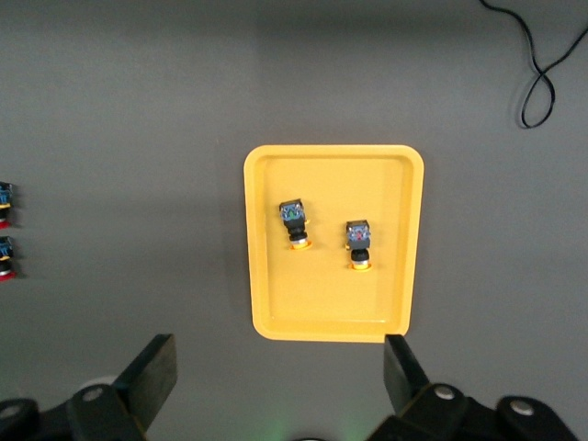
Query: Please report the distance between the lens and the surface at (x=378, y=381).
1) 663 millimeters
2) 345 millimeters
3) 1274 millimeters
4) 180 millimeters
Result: 1) 663 millimeters
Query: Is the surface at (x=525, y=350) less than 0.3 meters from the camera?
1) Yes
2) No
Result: 2) No
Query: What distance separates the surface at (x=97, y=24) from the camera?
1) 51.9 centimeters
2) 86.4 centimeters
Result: 1) 51.9 centimeters
